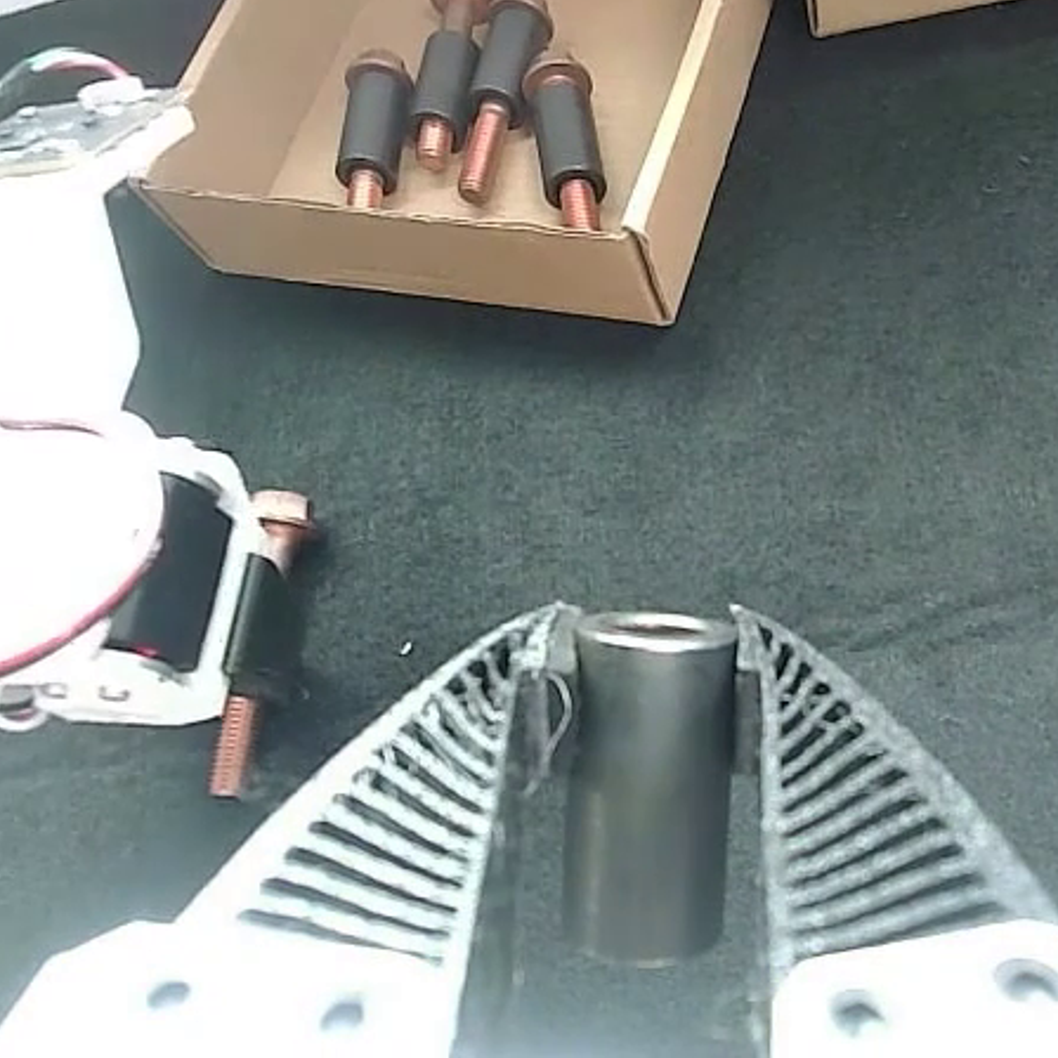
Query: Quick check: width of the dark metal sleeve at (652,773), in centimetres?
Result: Approximately 1.9 centimetres.
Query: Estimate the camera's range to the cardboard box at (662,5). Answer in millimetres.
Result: Approximately 352 millimetres.
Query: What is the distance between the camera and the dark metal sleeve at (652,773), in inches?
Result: Close to 4.8 inches.
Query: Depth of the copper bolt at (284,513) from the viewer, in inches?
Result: Roughly 11.1 inches from the viewpoint.
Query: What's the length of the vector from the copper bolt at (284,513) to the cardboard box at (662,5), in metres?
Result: It comes to 0.203 metres.
